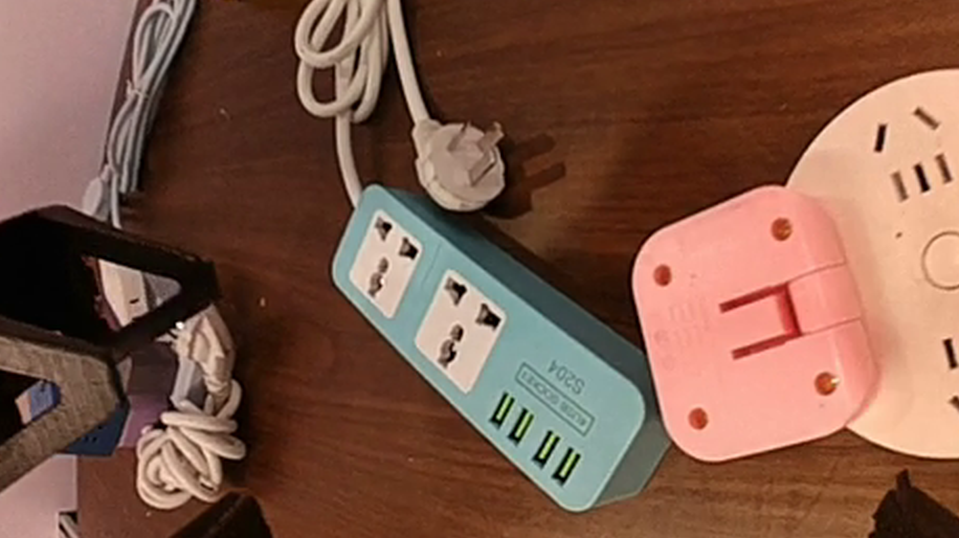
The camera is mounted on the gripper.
To move the pink block at <748, 306> toward the middle of the image, do I slide it left or right?
=> left
So that the arms' paths don't cross, which object should the right-hand arm in the image handle, the pink block at <748, 306> or the teal power strip?
=> the pink block
